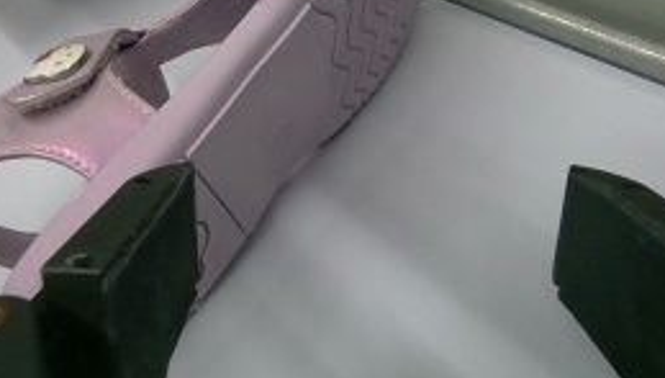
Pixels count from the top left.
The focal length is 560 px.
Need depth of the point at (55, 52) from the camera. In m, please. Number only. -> 0.139
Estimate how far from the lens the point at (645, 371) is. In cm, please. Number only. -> 8.0
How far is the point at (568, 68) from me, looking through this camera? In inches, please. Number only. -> 7.4
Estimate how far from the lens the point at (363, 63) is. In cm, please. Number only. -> 17.2
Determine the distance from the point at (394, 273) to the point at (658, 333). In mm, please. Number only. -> 83
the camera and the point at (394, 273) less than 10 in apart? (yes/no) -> Yes
